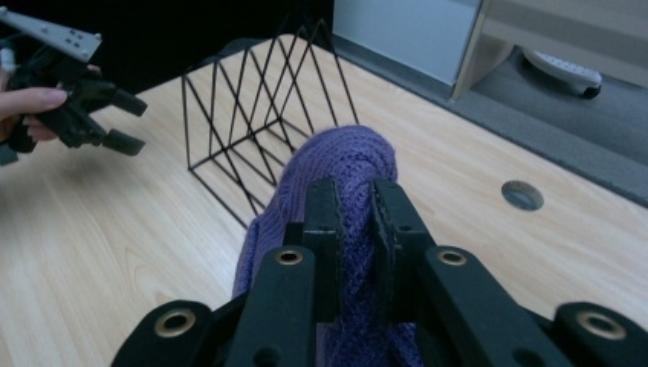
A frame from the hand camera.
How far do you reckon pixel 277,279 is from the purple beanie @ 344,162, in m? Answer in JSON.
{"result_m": 0.062}
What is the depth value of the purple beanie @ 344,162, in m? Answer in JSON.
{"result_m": 0.117}
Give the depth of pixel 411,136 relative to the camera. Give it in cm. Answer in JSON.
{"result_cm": 48.3}
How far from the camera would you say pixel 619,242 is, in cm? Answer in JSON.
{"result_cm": 36.5}
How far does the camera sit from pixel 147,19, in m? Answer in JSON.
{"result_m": 1.360}
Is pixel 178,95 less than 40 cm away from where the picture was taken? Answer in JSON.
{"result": false}
